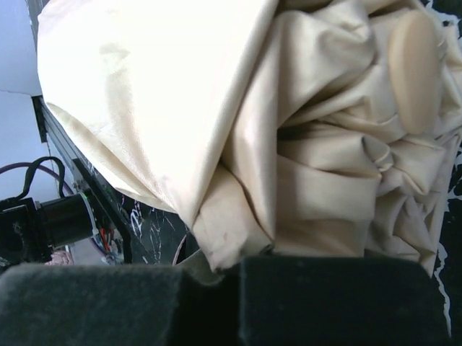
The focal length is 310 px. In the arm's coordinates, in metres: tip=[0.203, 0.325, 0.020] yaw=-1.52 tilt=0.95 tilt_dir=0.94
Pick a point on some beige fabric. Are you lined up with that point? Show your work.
Beige fabric: pixel (220, 100)
Spot straight below the gripper: (266, 206)
Gap right in the picture ~ 0.050 m (measured in the arm's xy plane; from this camera angle, the point appears left of the landing spot)
Gap up in the picture ~ 0.060 m
Picture right, in the arm's axes = (cos(yaw), sin(yaw)) = (cos(-1.52), sin(-1.52)) = (0.051, -0.999)
Picture up, in the arm's axes = (-sin(yaw), cos(yaw)) = (0.999, 0.051)
Move = gap right * picture right + gap up * picture up = 0.050 * (0.051, -0.999) + 0.060 * (0.999, 0.051) = (0.062, -0.047) m
New position = tip + move = (0.203, 0.325) + (0.062, -0.047) = (0.265, 0.278) m
Distance to move = sqrt(0.062**2 + (-0.047)**2) = 0.078 m
Lined up (within 0.02 m)? 0.078 >= 0.02, so no
